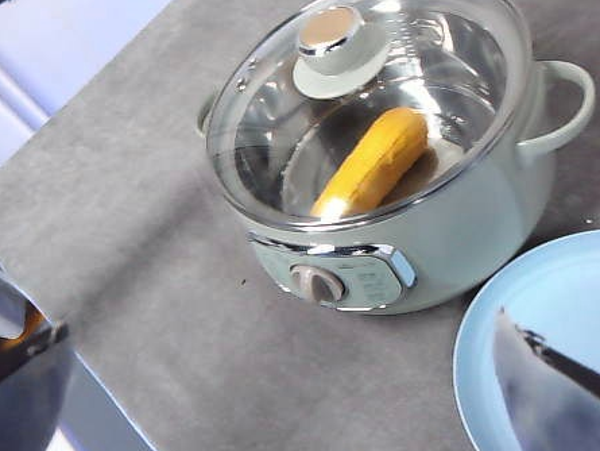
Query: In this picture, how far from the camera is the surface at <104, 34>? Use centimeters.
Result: 152.8
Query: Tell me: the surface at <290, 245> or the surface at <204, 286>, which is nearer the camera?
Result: surface at <290, 245>
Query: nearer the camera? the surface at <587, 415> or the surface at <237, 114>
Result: surface at <587, 415>
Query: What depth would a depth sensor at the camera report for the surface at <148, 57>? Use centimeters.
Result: 86.4
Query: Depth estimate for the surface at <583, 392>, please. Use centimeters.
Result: 10.2
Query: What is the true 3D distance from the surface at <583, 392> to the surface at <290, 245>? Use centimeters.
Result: 30.6
